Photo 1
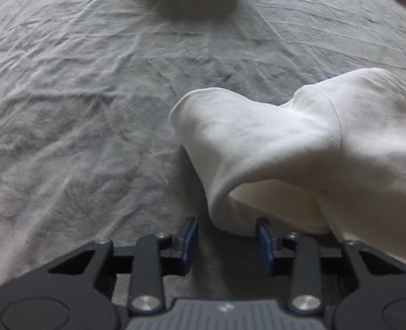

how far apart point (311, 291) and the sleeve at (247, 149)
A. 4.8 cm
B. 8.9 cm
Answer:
B. 8.9 cm
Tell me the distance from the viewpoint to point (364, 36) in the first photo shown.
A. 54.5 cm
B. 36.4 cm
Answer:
B. 36.4 cm
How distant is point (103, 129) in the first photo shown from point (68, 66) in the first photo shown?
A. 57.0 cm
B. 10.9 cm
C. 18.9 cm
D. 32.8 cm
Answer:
B. 10.9 cm
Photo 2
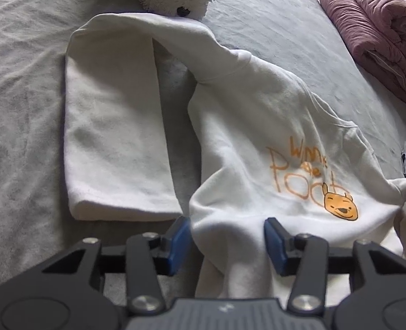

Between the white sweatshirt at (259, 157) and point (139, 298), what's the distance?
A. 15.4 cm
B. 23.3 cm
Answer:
B. 23.3 cm
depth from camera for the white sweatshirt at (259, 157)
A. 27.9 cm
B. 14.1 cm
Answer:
A. 27.9 cm
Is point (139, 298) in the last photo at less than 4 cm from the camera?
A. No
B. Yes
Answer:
A. No
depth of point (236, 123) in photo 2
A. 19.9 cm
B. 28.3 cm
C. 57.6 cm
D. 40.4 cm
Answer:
B. 28.3 cm
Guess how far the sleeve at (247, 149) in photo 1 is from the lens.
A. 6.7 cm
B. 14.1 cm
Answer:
B. 14.1 cm
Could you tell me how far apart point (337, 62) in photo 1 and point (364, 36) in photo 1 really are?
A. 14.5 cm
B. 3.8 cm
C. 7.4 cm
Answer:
A. 14.5 cm
